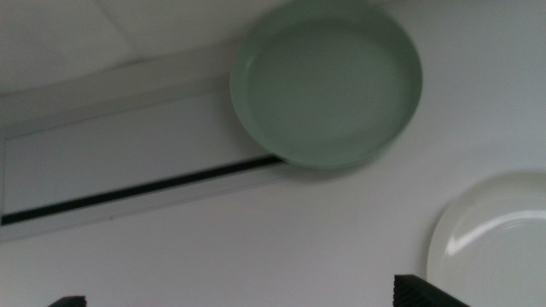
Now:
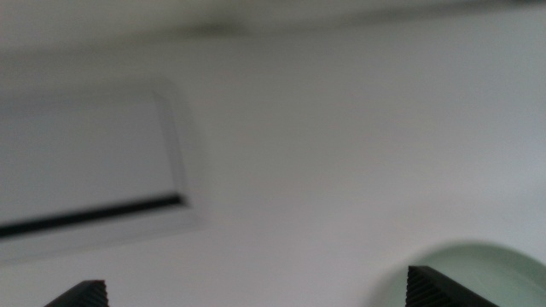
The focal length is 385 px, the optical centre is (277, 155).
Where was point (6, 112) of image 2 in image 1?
[180, 80]
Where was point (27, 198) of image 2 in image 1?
[201, 143]
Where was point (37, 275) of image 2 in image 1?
[213, 197]
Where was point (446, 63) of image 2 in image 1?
out of view
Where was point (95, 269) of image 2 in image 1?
[251, 194]
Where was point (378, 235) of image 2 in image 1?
[490, 169]
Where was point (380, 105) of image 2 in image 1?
[497, 46]
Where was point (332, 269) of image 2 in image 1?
[443, 198]
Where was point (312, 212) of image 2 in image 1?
[425, 150]
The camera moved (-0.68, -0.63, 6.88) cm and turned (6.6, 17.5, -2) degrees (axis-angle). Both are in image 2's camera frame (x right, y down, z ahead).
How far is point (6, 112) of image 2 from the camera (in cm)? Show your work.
In image 1: (180, 80)
Lens distortion: small
Corrected for the turn = (180, 80) rotated by (-6.6, -17.5, 2) degrees = (45, 113)
Disparity in x = 45 - 6 = 39 px
Pixels from centre = 45 - 277 = -232 px
Depth = (focal length * move right - pixels from centre * move ahead) / disparity = (385 * (-0.68) - (-232) * 6.88) / 39 = (-261.8 - (-1596.16)) / 39 = 1334.36 / 39 = 34.2 cm
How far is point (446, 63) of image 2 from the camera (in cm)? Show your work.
In image 1: out of view, so can't triangulate
Depth ≈ 41.5 cm
